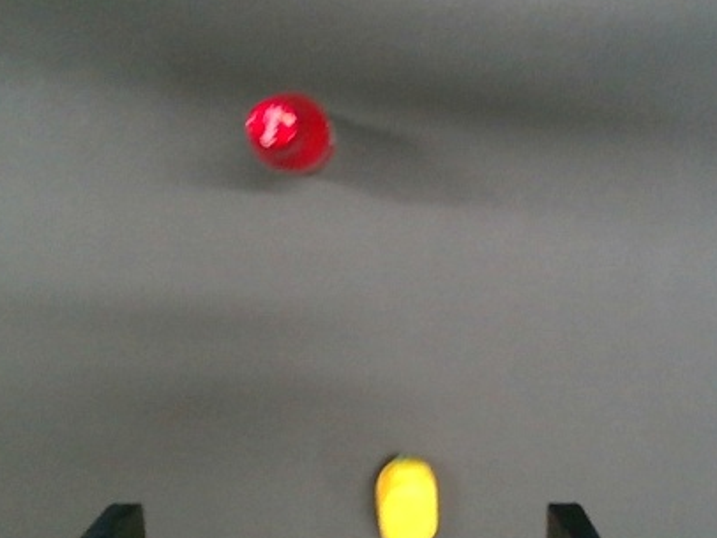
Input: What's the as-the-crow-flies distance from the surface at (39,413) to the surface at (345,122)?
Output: 36.0 centimetres
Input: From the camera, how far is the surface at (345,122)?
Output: 55.5 centimetres
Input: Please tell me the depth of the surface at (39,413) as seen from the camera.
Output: 58.9 centimetres
